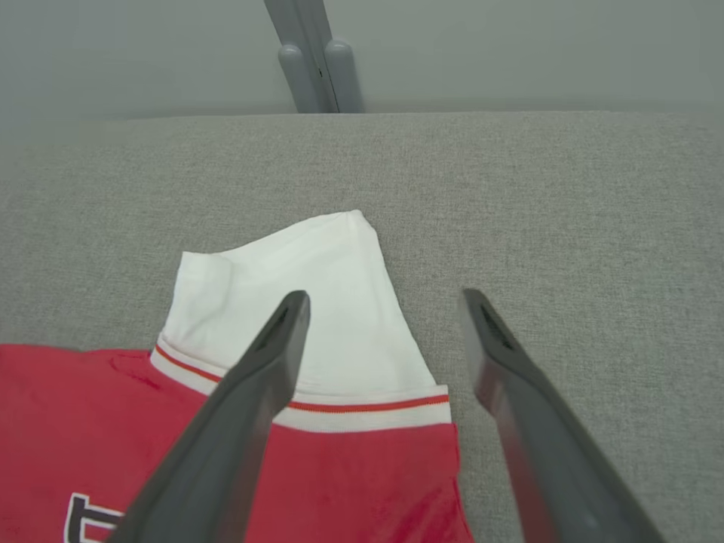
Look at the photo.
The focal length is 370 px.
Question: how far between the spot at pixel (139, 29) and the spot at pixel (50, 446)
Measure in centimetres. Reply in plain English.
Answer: About 57.0 cm, straight-line.

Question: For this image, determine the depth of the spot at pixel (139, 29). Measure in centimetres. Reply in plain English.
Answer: The camera is 52.8 cm from the spot at pixel (139, 29).

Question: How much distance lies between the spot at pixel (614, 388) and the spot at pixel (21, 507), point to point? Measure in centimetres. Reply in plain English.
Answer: Approximately 32.4 cm.

